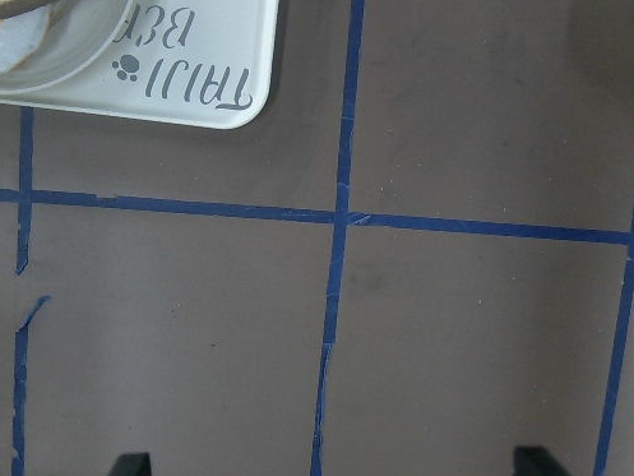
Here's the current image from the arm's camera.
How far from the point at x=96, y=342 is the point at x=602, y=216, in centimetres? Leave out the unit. 41
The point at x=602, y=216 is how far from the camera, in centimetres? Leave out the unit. 48
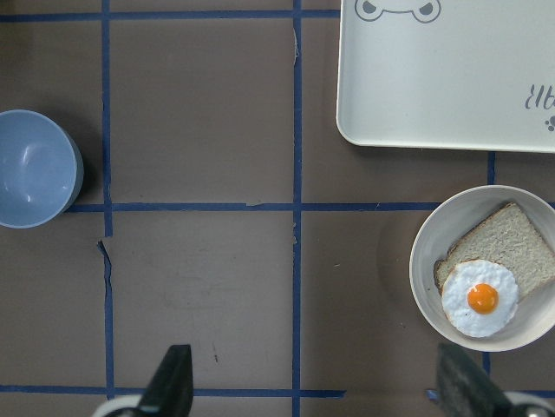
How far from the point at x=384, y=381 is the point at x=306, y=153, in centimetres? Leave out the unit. 30
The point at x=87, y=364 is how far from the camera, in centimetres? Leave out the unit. 52
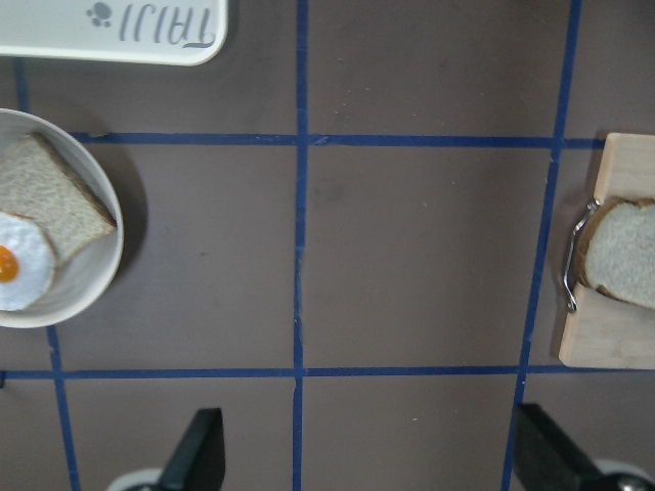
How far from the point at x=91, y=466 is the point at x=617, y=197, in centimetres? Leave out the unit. 61
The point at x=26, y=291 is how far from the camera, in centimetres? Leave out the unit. 43
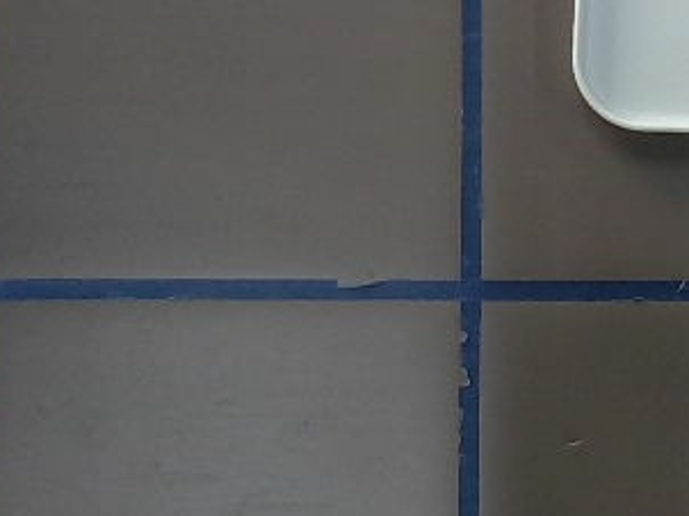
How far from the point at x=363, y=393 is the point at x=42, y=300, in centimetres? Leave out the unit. 16
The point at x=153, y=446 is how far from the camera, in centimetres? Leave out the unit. 52
